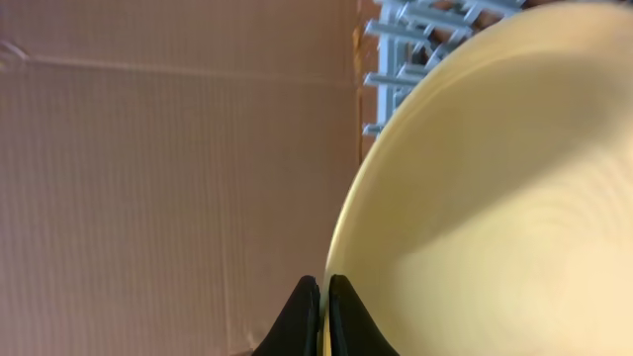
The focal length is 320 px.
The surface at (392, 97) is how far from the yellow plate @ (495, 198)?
~12.8 inches
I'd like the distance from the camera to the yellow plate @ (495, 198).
~4.3 inches
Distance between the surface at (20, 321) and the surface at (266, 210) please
~11.4 inches
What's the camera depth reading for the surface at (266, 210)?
~18.0 inches
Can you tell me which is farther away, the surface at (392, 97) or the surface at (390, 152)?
The surface at (392, 97)
